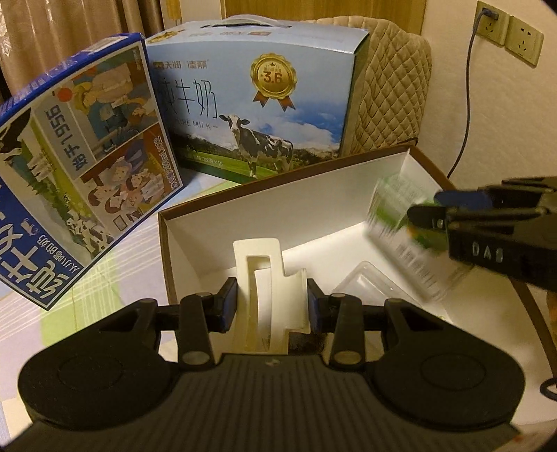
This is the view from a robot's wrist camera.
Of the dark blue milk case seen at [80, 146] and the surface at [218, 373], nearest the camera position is the surface at [218, 373].
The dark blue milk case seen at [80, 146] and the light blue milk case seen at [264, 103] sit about nineteen centimetres from each other.
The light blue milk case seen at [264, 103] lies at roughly twenty-four centimetres from the camera.
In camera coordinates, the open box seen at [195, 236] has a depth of twenty-one centimetres.
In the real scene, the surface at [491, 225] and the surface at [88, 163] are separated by thirty-three centimetres, point to point.
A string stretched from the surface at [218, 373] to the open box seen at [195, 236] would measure seventeen centimetres.
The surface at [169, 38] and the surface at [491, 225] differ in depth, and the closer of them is the surface at [491, 225].
